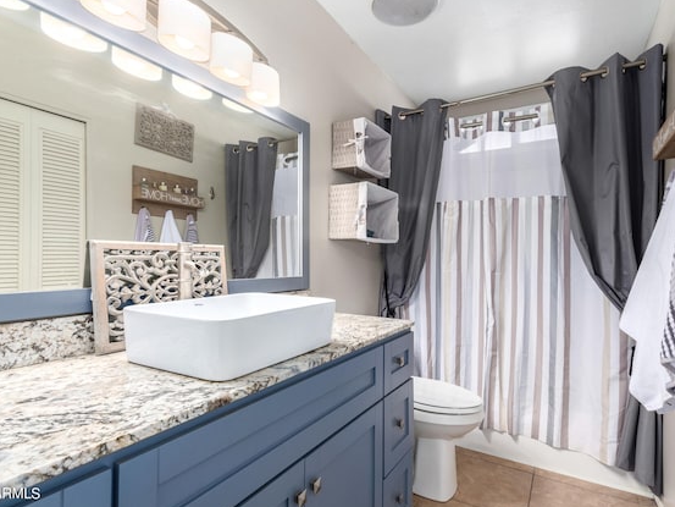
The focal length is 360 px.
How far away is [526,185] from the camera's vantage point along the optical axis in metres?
2.05

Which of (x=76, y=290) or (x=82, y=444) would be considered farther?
(x=76, y=290)

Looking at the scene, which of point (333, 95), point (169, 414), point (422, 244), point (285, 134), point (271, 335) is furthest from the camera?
point (422, 244)

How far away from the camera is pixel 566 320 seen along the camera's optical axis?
194cm

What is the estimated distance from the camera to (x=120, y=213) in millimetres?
1043

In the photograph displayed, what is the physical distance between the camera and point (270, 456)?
77 centimetres

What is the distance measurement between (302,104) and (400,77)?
998 millimetres

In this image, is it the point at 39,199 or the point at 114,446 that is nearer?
the point at 114,446

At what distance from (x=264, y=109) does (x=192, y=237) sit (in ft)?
2.02

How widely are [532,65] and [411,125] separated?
2.52ft

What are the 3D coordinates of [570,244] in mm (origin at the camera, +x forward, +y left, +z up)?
(1927, -1259, 45)

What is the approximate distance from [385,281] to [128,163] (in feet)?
5.56

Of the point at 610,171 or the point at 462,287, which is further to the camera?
the point at 462,287

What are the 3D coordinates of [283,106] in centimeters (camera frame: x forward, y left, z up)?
(160, 23, 64)

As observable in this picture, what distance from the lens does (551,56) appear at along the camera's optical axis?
6.74ft

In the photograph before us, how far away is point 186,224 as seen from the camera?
121cm

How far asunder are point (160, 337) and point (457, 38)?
2010mm

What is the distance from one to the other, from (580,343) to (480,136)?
130 cm

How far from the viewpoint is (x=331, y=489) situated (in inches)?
38.2

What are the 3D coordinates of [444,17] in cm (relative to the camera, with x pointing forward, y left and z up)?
(177, -53, 115)

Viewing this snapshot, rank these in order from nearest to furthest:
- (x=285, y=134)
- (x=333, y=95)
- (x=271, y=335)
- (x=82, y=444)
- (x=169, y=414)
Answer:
(x=82, y=444), (x=169, y=414), (x=271, y=335), (x=285, y=134), (x=333, y=95)

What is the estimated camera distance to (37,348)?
87 cm

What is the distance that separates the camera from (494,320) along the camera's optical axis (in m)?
2.11
